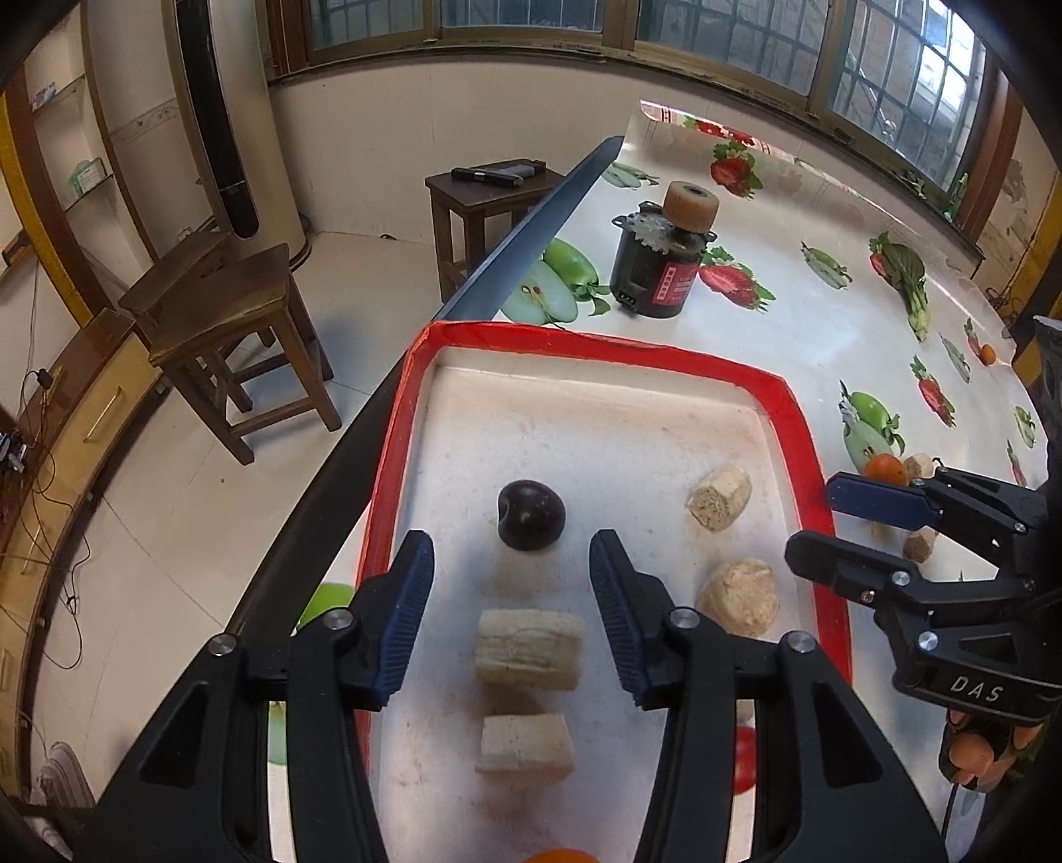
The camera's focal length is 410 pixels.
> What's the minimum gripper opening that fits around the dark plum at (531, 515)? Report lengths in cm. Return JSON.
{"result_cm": 3}
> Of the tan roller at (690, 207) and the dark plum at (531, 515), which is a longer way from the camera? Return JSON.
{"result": "tan roller"}
